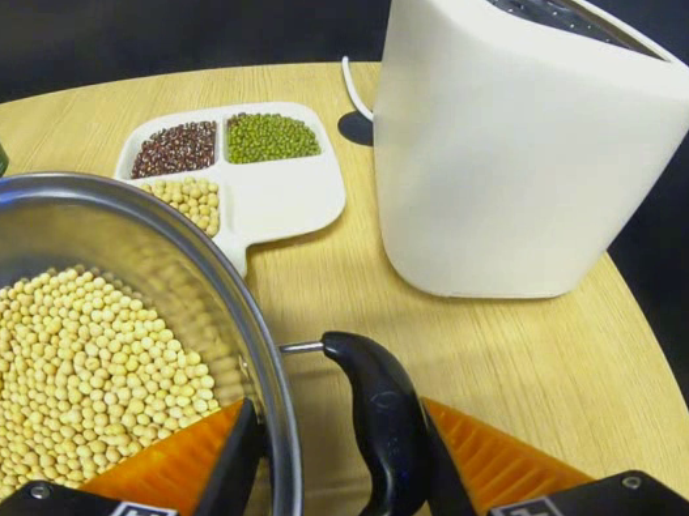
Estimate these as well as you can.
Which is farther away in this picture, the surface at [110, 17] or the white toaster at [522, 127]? surface at [110, 17]
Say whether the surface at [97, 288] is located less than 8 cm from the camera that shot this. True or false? false
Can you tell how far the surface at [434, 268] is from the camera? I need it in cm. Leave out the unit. 20.5
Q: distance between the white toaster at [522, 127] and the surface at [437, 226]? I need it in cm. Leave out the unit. 6.6
